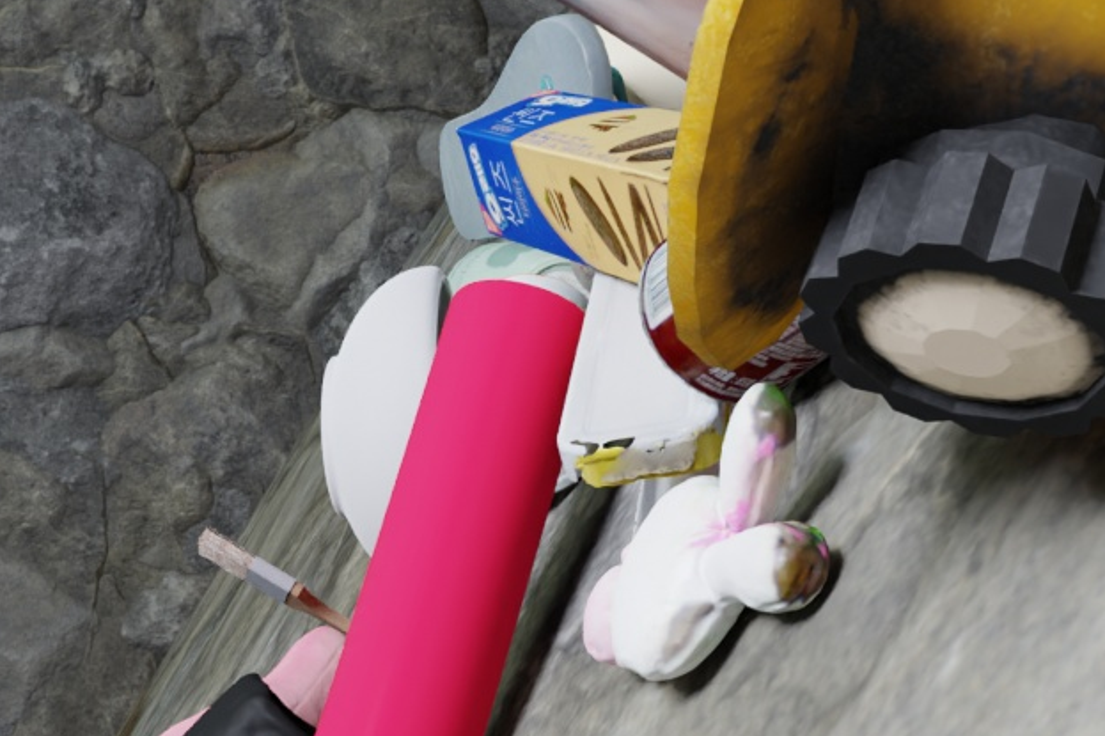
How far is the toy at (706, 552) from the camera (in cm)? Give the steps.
Opposite edges: (795, 412), (592, 658)
True size: about 10.1 cm
Size in the image = sqrt((795 - 592)^2 + (658 - 412)^2) = 319 px
Focal length: about 1630 px
Distance from the camera = focal length * true size / size in the image = 1630 * 10.1 / 319 = 51.6 cm
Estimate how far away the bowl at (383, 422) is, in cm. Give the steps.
Opposite edges: (438, 267), (355, 538)
True size: about 15.3 cm
Size in the image = sqrt((438 - 355)^2 + (538 - 267)^2) = 283 px
Distance from the camera = focal length * true size / size in the image = 1630 * 15.3 / 283 = 88.1 cm
